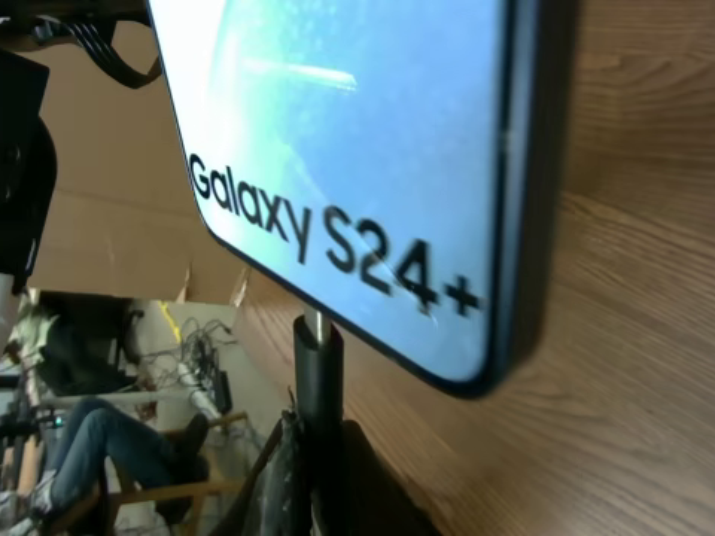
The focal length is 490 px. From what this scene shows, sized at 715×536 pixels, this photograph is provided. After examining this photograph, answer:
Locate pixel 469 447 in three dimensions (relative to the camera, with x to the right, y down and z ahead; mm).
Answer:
(113, 182, 495)

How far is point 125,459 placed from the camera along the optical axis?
78.70 inches

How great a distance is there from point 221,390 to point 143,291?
1.97 meters

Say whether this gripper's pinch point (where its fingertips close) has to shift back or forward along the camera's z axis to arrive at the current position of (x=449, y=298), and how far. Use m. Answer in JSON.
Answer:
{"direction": "back", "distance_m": 0.043}

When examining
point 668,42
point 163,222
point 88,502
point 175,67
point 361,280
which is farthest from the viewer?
point 88,502

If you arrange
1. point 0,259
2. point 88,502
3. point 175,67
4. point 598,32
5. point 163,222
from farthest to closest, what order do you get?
1. point 88,502
2. point 163,222
3. point 598,32
4. point 0,259
5. point 175,67

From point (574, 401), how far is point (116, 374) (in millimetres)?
3543

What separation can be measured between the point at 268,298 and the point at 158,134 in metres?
0.31

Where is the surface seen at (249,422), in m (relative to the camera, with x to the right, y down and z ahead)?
(-0.540, 0.769, 2.387)

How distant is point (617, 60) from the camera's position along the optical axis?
0.43 meters

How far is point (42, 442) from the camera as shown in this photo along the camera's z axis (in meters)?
1.98

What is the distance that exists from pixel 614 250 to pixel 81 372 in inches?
137.22

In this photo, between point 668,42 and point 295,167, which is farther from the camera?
point 668,42

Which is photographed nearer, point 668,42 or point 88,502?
point 668,42

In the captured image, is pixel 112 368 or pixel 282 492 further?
pixel 112 368

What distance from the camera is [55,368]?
10.072 ft

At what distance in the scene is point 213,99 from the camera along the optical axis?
0.08 metres

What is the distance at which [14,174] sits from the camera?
0.16 meters

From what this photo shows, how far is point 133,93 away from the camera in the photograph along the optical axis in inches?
25.27

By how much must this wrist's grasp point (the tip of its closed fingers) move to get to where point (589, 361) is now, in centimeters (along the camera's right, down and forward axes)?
(20.2, 4.5, 32.5)

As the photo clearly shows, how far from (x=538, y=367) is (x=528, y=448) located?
0.08 meters

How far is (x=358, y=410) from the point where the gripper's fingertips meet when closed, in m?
0.54

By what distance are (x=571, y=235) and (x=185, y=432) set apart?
7.524 feet

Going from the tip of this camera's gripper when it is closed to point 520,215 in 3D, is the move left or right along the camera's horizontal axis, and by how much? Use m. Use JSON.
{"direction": "right", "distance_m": 0.020}

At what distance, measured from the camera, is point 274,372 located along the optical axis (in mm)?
771

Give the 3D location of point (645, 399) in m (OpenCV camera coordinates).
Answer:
(0.224, 0.103, 0.386)

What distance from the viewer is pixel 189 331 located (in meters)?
3.02
